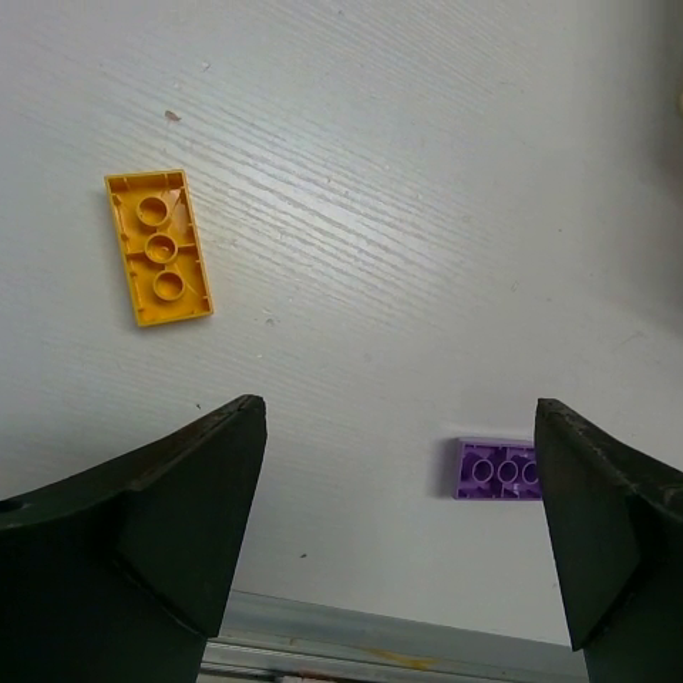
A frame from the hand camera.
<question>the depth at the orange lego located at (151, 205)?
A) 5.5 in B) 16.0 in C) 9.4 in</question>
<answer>C)</answer>
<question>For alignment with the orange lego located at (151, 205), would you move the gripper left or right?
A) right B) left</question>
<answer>B)</answer>
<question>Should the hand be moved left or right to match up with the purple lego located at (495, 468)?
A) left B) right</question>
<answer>B)</answer>
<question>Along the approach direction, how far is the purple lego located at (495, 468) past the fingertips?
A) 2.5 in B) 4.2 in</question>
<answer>A)</answer>
